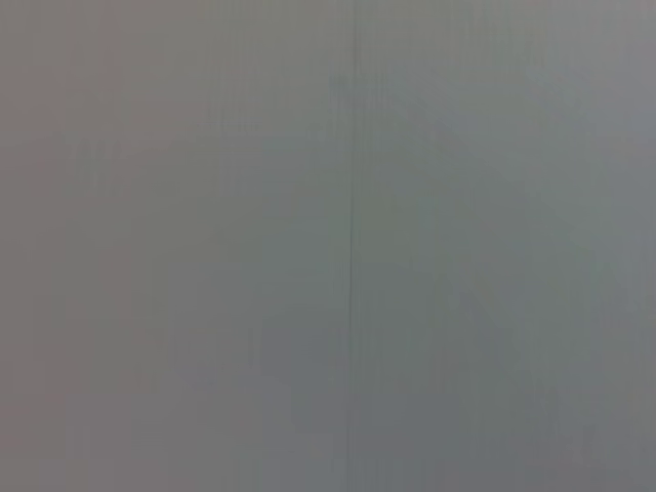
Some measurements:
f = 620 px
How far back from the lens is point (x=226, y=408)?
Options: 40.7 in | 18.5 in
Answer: 18.5 in
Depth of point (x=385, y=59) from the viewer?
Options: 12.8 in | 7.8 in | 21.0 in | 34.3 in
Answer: 21.0 in
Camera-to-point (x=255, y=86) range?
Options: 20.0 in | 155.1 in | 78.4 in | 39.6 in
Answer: 20.0 in
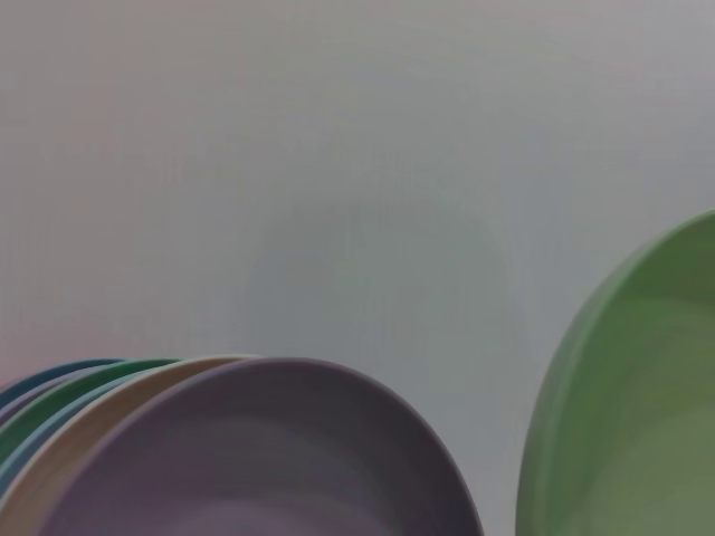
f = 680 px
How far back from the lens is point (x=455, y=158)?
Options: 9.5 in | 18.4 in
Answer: 18.4 in
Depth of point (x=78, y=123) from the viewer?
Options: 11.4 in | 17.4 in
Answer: 17.4 in
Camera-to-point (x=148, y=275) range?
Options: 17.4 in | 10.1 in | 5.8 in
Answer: 17.4 in
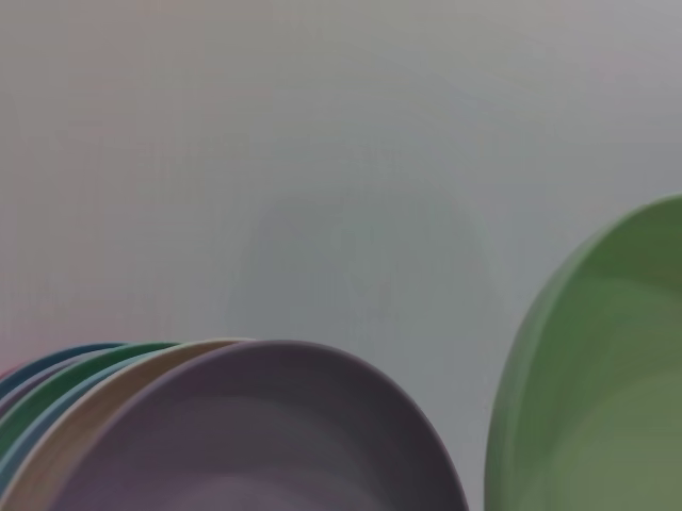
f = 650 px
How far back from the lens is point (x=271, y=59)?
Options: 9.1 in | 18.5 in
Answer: 18.5 in
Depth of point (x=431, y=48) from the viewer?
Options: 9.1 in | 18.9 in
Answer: 18.9 in
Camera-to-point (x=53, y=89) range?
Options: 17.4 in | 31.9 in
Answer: 17.4 in
